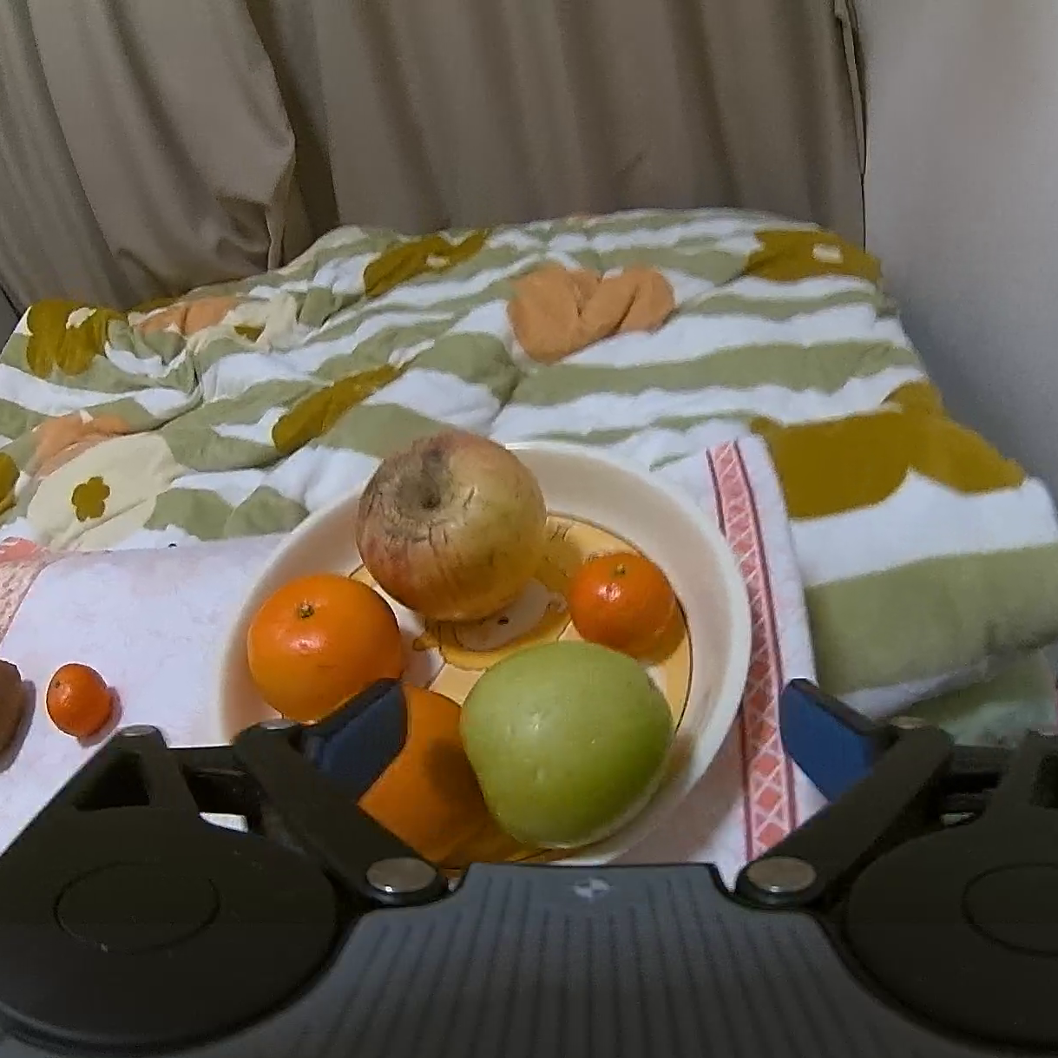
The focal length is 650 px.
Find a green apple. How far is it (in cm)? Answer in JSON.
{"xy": [568, 726], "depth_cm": 15.1}
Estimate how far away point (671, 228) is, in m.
1.023
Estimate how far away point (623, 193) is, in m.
1.219
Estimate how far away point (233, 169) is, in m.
1.012
